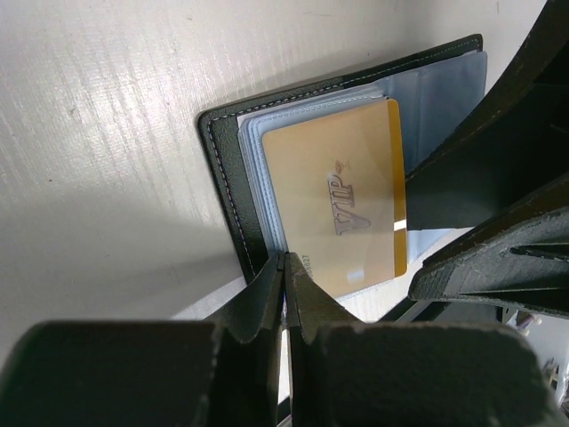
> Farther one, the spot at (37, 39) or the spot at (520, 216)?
spot at (520, 216)
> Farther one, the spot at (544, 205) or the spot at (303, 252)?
spot at (303, 252)
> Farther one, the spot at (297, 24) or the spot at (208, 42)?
spot at (297, 24)
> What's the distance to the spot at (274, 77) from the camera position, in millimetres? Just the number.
131
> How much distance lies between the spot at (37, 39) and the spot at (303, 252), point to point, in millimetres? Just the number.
108
